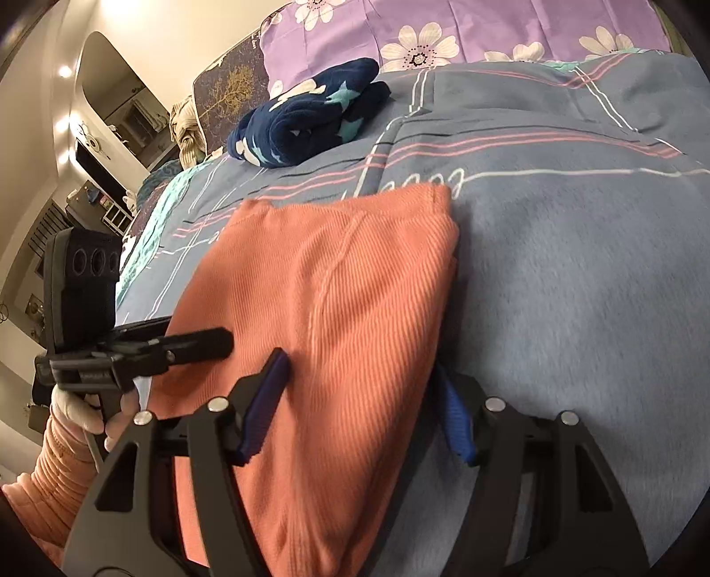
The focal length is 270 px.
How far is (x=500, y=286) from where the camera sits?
0.11m

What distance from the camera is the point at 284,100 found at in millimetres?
340

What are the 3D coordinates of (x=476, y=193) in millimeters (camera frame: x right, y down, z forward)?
(70, -51, 142)

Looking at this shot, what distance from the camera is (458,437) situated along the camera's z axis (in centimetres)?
7.1

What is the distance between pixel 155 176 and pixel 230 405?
1493mm

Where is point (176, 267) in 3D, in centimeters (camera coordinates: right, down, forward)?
(-27.7, -2.0, 35.5)

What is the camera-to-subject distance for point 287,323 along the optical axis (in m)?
0.13

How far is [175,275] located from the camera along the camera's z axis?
0.34m

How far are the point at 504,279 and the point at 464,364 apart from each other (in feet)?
0.14

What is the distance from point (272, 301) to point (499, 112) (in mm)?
272

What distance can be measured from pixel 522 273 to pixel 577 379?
0.05m

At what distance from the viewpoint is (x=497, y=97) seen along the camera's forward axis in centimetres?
28.5

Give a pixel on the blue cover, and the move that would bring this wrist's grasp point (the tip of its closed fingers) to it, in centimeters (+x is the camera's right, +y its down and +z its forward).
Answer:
(577, 275), offset (9.0, -3.9, -4.3)

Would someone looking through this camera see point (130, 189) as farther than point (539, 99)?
Yes

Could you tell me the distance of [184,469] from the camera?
112 millimetres

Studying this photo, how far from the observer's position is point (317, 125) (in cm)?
31.8

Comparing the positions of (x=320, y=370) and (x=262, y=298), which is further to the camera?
(x=262, y=298)

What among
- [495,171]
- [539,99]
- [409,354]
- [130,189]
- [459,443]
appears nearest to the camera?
[459,443]
